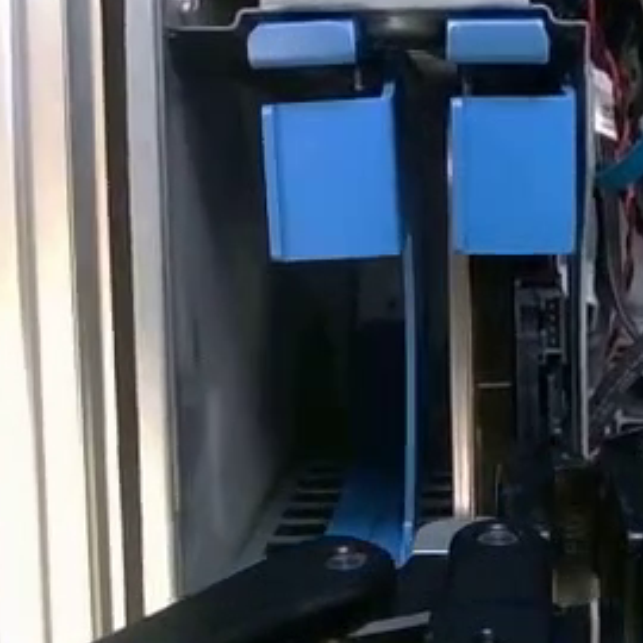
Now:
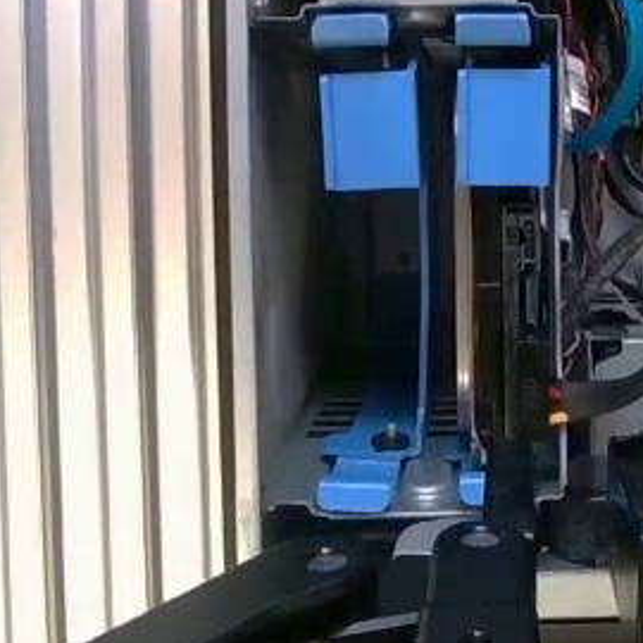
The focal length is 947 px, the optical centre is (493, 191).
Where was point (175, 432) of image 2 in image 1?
hidden
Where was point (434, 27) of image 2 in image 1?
[419, 37]
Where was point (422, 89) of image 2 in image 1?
[402, 121]
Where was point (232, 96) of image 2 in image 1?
[138, 136]
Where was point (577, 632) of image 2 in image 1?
out of view
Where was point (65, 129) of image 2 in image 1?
out of view
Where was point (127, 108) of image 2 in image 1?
[65, 130]
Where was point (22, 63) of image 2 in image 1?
out of view
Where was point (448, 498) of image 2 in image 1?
out of view
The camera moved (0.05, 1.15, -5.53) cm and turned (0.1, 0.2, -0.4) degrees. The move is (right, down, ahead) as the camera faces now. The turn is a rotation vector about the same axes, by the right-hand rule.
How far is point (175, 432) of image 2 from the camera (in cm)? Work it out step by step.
In image 1: hidden, so can't triangulate
Depth by eye ≈ 36.0 cm
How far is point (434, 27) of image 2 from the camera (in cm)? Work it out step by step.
In image 1: (419, 37)
Lens distortion: small
With the camera's turn undone = (419, 37) rotated by (-0.1, -0.2, 0.4) degrees = (417, 38)
Disparity in x = 417 − 434 = -17 px
Pixels from centre = 417 − 493 = -76 px
Depth = (focal length × move right − pixels from centre × move ahead) ÷ disparity = (947 × 0.05 − (-76) × (-5.53)) ÷ (-17) = (47.35 − 420.28) ÷ (-17) = -372.93 ÷ (-17) = 21.9 cm
